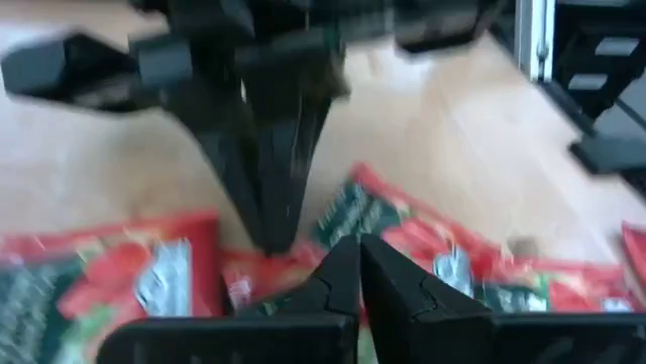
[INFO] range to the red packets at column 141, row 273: 11.7cm.
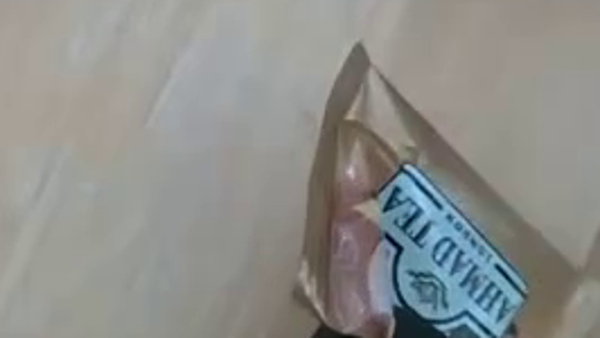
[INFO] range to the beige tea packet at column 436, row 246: 10.7cm.
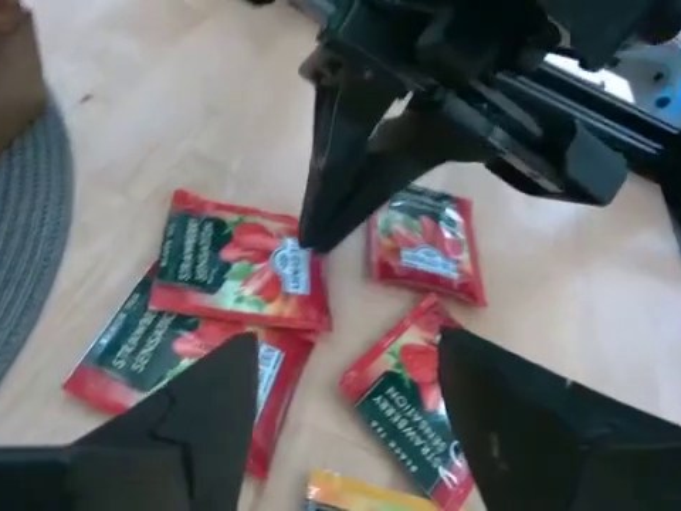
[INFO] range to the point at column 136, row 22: 27.8cm.
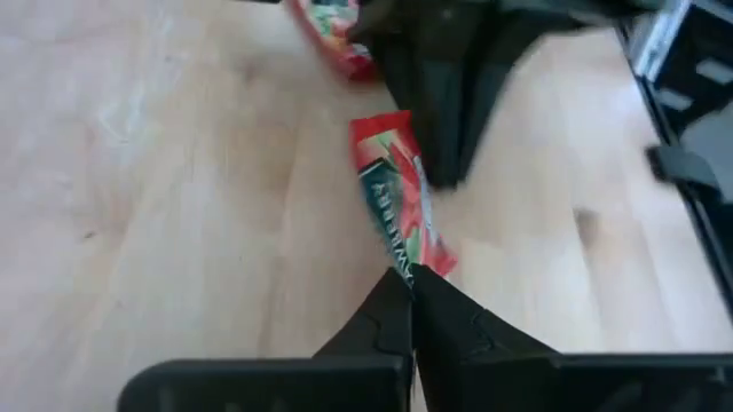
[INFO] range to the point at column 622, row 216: 19.7cm.
